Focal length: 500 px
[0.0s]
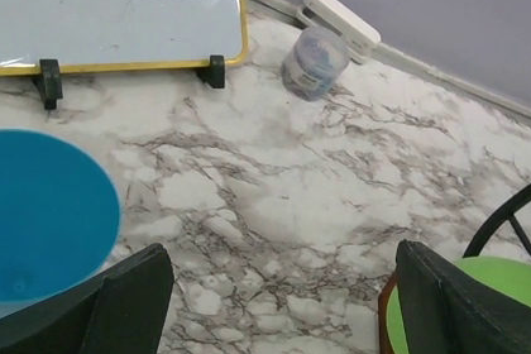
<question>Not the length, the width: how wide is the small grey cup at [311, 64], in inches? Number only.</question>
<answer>2.2</answer>
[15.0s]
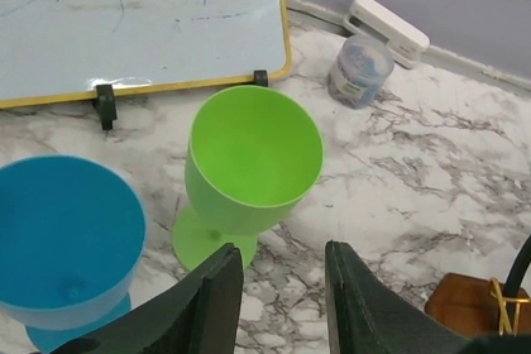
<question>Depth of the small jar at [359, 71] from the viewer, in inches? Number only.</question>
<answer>19.9</answer>
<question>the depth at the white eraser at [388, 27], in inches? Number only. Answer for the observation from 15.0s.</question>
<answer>22.9</answer>
